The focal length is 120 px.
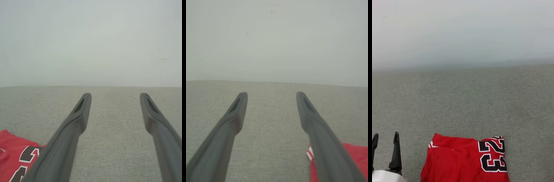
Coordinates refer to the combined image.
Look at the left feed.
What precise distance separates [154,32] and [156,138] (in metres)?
0.57

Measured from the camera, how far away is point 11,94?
1.911 ft

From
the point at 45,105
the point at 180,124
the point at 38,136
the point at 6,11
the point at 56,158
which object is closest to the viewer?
the point at 56,158

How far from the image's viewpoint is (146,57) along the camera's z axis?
55.8cm

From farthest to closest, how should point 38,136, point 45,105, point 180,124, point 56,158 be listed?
point 45,105
point 38,136
point 180,124
point 56,158

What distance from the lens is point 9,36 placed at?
74.3 cm

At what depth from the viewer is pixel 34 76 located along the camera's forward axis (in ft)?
2.71

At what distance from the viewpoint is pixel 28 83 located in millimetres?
866

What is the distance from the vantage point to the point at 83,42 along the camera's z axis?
0.62 metres

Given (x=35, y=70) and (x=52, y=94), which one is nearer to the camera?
(x=52, y=94)

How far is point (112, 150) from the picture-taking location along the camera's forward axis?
9.82 inches

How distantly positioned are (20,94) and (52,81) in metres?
0.25

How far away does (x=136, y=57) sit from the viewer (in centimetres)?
57.3

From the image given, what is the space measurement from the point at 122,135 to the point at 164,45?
46.8 cm

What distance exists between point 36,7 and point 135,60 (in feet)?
1.73

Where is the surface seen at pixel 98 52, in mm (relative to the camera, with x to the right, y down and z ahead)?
(39, -193, 624)

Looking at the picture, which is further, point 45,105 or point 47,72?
point 47,72

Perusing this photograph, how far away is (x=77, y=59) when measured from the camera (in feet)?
2.22

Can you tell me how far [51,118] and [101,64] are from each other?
38.8cm

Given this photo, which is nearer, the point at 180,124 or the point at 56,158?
the point at 56,158

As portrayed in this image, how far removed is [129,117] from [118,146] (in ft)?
0.30

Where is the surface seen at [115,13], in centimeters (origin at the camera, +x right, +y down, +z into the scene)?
(10.6, -33.5, 51.7)

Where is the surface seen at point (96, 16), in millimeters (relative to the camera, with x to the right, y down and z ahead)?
(23, -333, 549)
